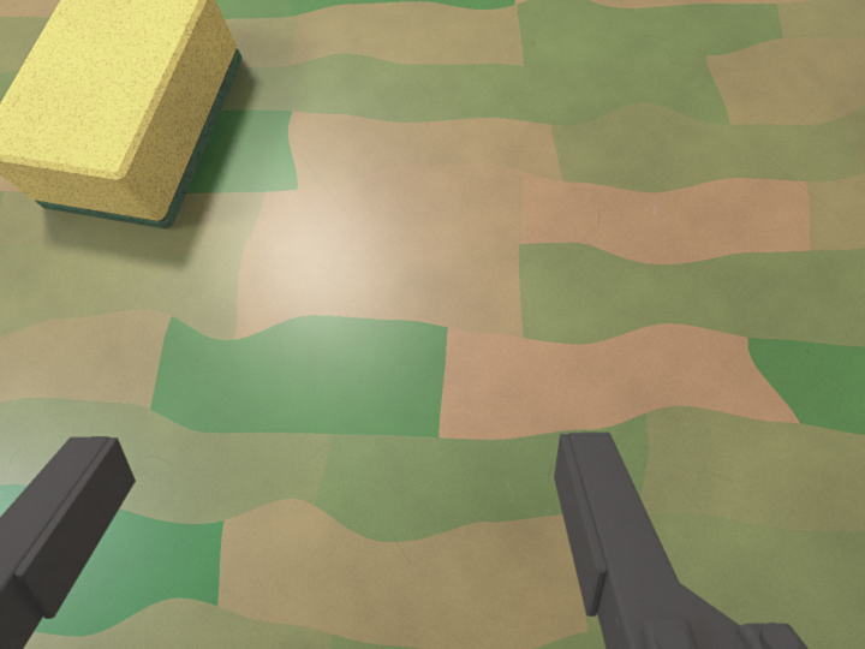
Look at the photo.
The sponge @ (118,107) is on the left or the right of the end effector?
Left.
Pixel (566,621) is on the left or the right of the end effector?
Right.
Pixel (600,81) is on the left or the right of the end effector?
Right.
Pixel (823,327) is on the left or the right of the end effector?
Right.
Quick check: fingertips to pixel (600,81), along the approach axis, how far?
0.188 m.
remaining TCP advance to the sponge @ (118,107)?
0.138 m.
